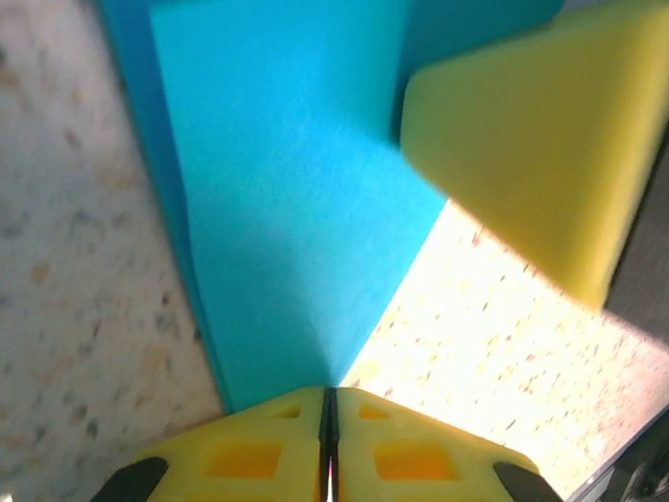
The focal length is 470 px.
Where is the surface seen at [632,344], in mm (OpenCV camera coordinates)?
(138, 43, 218)

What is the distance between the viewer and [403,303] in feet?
0.323

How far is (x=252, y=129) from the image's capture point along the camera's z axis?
0.062m

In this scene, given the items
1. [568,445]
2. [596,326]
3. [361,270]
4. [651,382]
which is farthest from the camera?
[651,382]

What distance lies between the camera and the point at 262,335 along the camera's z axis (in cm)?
7.7

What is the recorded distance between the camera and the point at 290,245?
74 mm

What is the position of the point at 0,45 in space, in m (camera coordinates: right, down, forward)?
(-0.033, -0.020, 0.043)

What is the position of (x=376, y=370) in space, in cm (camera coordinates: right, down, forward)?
(0.9, 2.6, 10.2)

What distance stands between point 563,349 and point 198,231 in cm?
14.8

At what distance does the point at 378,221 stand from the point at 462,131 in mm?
24

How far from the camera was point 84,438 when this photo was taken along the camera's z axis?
65 mm

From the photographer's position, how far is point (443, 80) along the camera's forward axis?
0.067 m

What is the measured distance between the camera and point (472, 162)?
6.6cm

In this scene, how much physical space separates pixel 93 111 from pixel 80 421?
0.042m

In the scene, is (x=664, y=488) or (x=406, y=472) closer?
(x=406, y=472)

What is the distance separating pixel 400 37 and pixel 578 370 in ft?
0.535

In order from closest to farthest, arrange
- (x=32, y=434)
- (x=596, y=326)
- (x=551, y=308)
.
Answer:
(x=32, y=434)
(x=551, y=308)
(x=596, y=326)

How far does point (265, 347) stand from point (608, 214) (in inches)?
2.12

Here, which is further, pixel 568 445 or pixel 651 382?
pixel 651 382

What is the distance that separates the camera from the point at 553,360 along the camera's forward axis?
0.164 meters

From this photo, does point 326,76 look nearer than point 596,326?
Yes

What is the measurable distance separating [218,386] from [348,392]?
24 mm

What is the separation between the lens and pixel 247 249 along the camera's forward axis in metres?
0.069
